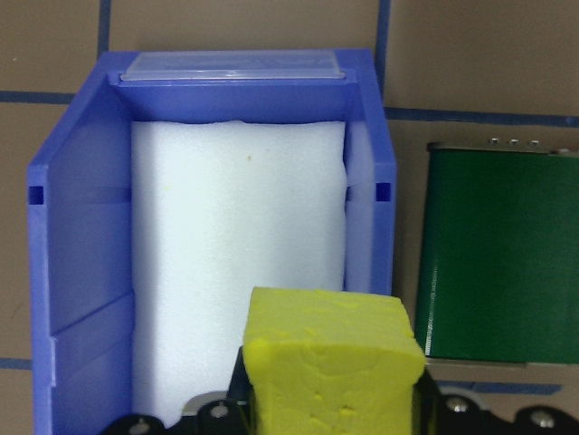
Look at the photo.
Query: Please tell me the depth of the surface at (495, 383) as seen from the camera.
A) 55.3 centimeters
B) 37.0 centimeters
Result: B
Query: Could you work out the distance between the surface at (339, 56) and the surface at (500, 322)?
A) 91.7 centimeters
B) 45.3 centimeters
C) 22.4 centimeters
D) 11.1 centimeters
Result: C
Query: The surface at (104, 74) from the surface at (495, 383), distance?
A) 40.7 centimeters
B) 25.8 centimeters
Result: A
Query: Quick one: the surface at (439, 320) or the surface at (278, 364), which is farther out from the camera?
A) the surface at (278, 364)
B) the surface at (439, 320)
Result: B
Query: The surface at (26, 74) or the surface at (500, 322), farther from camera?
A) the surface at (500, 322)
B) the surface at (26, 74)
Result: B
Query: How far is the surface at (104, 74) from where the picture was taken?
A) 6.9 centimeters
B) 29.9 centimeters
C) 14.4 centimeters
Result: B
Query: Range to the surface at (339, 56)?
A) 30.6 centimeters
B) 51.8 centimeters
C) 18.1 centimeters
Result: A
